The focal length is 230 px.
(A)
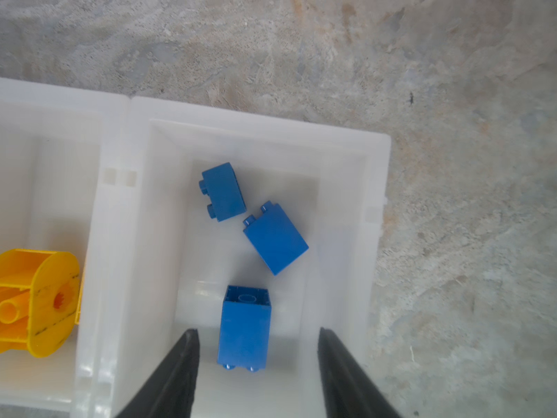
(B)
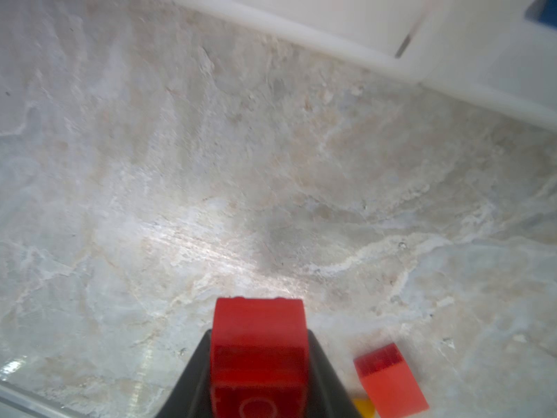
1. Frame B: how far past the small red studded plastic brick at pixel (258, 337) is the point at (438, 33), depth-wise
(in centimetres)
2.0 cm
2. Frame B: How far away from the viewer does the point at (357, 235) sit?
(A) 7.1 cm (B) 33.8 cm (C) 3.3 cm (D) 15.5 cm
(D) 15.5 cm
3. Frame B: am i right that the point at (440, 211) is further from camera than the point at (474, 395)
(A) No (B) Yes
(A) No
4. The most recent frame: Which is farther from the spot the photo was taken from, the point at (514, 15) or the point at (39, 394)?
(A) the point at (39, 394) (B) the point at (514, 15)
(A) the point at (39, 394)
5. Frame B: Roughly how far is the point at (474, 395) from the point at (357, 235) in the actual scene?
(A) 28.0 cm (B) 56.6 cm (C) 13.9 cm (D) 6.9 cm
(C) 13.9 cm
